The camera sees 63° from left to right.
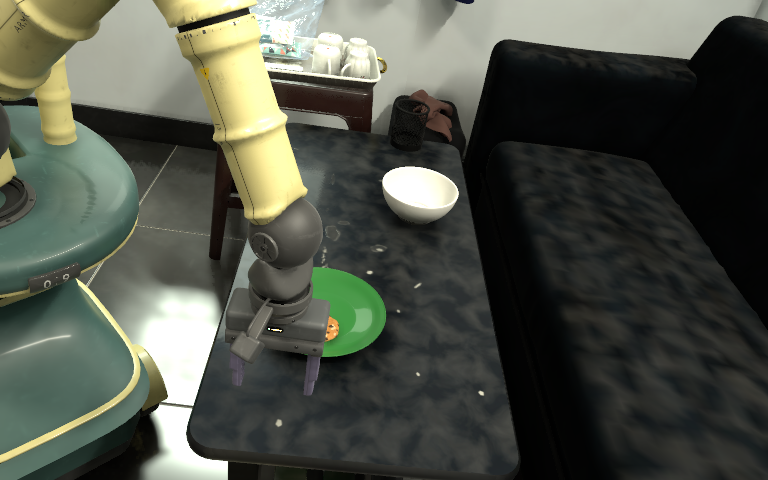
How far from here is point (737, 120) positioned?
1.46 meters

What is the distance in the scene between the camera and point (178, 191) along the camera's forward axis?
1.96 m

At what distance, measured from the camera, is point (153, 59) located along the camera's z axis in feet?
6.62

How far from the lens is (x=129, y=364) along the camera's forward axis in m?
1.07

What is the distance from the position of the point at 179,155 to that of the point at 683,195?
1562 mm

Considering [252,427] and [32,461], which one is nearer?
[252,427]

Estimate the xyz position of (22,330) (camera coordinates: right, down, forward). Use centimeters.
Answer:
(-57.5, 14.4, 99.8)

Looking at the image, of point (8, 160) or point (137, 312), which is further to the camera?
point (137, 312)

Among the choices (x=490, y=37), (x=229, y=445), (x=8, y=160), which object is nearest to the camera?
(x=229, y=445)

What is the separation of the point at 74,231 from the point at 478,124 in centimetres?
123.5

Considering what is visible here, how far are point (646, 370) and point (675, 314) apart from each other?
18.0cm

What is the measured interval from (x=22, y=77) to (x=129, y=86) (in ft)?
5.06

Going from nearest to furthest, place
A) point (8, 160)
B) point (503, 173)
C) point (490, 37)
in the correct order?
point (8, 160) → point (503, 173) → point (490, 37)

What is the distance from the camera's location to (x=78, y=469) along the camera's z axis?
1105 millimetres

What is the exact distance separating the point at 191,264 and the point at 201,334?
0.878 feet

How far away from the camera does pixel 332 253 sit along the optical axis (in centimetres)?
111.2

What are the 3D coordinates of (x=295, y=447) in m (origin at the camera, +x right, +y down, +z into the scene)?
(-0.110, 0.259, 0.783)

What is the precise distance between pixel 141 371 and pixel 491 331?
596mm

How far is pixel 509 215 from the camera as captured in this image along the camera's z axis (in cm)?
147.3

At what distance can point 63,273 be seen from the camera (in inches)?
30.46

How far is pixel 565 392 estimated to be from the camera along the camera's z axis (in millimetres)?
1047

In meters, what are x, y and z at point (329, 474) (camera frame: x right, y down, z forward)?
(-0.095, 0.408, 1.093)

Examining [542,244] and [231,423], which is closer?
[231,423]
